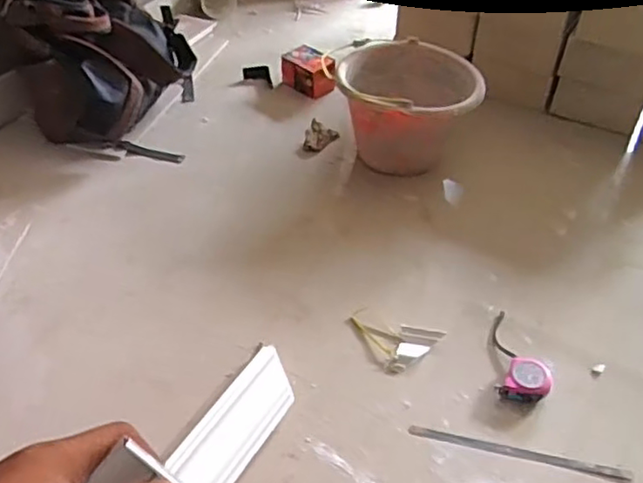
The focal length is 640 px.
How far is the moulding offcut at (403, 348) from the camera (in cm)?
102.7
